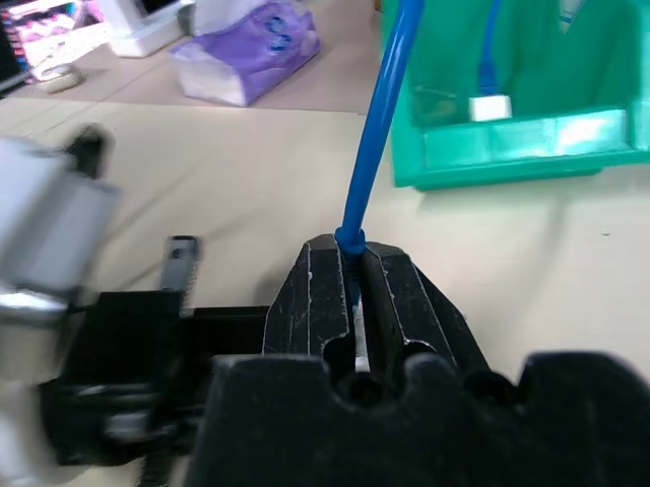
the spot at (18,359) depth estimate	108 millimeters
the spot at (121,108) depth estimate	418 millimeters
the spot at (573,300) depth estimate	166 millimeters
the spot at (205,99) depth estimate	385 millimeters
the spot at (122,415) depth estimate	117 millimeters
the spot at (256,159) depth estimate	293 millimeters
